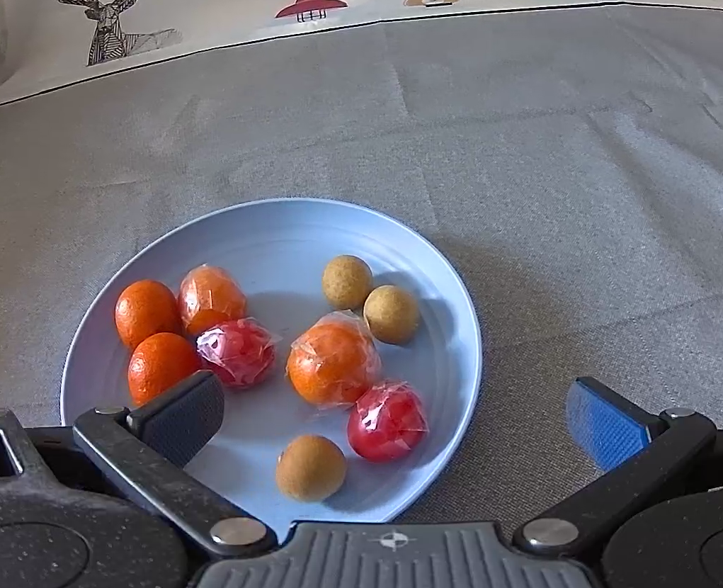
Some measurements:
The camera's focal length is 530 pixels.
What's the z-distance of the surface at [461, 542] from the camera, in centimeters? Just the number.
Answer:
5.9
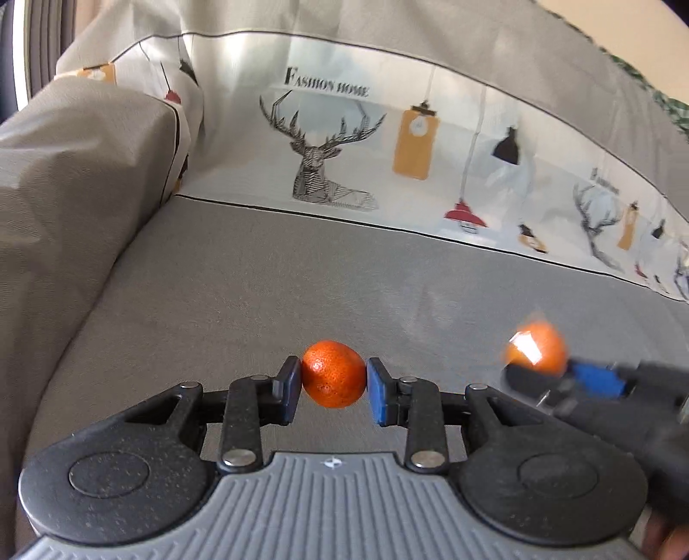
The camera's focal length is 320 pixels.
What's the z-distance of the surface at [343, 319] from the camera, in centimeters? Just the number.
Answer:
30.9
